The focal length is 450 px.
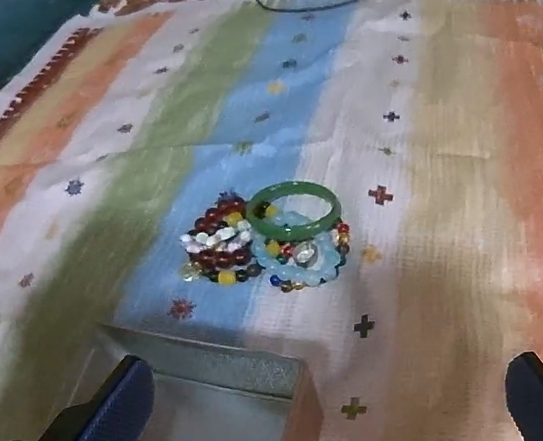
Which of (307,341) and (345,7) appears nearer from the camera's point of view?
(307,341)

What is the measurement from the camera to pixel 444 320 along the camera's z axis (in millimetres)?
270

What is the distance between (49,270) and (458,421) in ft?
1.215

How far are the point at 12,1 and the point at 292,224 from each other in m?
0.907

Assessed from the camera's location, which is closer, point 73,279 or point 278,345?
point 278,345

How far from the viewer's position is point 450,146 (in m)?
0.371

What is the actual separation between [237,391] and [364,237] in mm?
146

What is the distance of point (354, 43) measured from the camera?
528 millimetres

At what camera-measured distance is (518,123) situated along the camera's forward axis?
1.226 feet

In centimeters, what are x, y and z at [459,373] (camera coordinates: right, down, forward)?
(11.3, 9.4, 24.3)

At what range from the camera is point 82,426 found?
79mm

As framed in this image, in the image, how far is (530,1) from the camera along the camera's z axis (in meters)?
0.539

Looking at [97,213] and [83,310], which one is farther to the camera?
[97,213]

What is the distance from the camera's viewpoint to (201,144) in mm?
461

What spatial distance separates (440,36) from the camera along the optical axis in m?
0.503

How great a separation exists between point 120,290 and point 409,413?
24.5 cm

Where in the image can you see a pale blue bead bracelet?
(295,272)

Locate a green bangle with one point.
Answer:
[297, 209]

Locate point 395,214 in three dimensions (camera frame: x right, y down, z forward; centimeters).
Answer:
(9.6, -0.5, 33.6)
